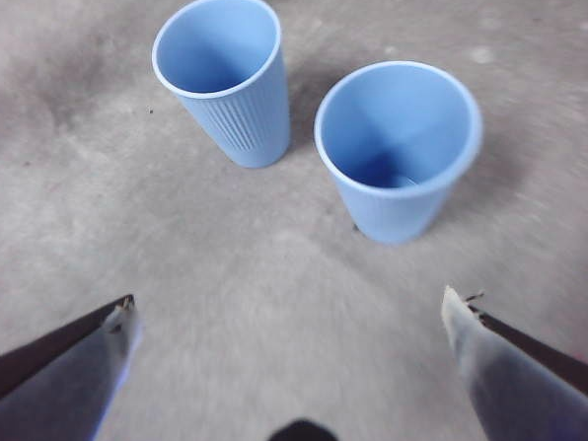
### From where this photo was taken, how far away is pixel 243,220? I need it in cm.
About 34.5 centimeters.

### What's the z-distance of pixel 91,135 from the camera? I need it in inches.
About 15.9 inches.

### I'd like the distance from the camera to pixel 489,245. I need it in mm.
About 302 millimeters.

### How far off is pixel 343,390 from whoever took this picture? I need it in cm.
About 28.4 centimeters.

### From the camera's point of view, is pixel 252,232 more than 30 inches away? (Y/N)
N.

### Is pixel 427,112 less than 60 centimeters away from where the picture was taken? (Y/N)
Y.

